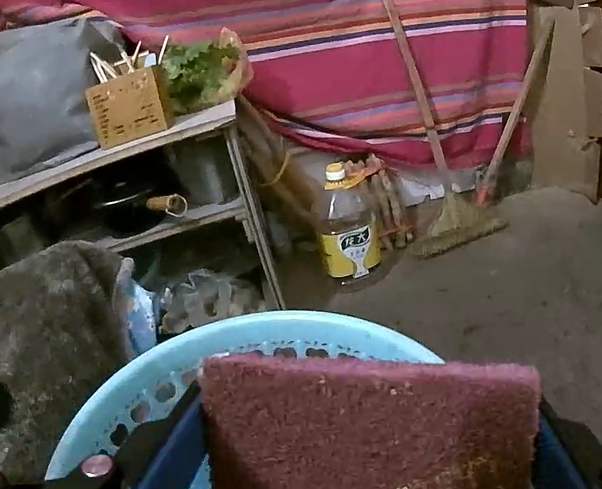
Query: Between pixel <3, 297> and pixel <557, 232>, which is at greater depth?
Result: pixel <557, 232>
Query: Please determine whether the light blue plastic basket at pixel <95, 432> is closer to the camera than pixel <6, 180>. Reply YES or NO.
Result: YES
